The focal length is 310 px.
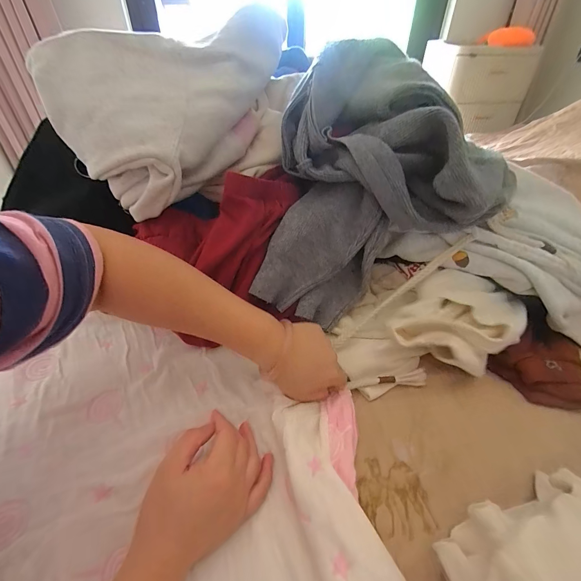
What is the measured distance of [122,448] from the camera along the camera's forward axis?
0.322 metres

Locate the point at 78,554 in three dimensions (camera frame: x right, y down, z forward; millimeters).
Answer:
(-174, 217, 253)

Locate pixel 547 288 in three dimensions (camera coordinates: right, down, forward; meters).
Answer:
(0.331, -0.003, 0.396)

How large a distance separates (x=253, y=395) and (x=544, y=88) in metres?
1.877

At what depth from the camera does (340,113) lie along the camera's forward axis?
0.428m

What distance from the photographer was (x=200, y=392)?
37.3cm

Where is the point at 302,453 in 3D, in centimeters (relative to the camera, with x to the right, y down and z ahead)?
(1.1, 15.9, 29.9)

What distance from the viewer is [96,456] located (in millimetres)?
314

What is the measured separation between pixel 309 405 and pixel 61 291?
26.7 centimetres

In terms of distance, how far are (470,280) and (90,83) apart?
1.781ft

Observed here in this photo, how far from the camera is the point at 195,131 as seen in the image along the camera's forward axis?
0.384 metres

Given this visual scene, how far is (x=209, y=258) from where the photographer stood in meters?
0.387

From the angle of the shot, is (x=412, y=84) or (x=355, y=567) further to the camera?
(x=412, y=84)

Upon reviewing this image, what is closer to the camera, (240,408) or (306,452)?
(306,452)

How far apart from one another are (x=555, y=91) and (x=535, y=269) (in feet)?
5.170

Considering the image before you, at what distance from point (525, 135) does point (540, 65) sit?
0.667 meters

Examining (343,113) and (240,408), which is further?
(343,113)

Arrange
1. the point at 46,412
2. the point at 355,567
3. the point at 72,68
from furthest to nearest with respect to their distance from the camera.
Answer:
the point at 72,68
the point at 46,412
the point at 355,567

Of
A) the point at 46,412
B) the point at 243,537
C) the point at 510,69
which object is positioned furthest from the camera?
the point at 510,69

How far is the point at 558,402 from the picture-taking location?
36.0cm

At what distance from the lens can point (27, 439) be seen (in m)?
0.322

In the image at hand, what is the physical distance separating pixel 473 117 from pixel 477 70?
0.206 meters

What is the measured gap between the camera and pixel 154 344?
1.414 feet
